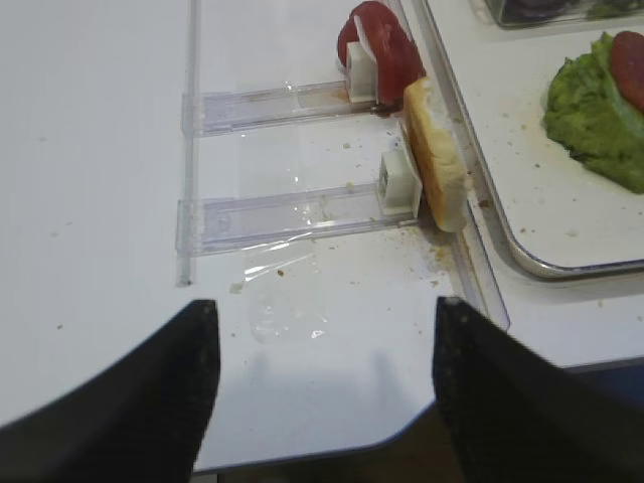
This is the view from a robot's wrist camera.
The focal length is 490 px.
true distance the point at (307, 95) to the point at (26, 68) (inches): 9.5
true distance the point at (123, 299) to the point at (304, 30) (inches): 10.6
true distance the point at (367, 420) to the point at (13, 72) (inches): 15.6
the point at (26, 68) distance from viewpoint (inches): 16.5
more remote of the point at (123, 299) and the point at (316, 120): point at (316, 120)
front-most of the point at (367, 420), the point at (13, 72): point at (367, 420)
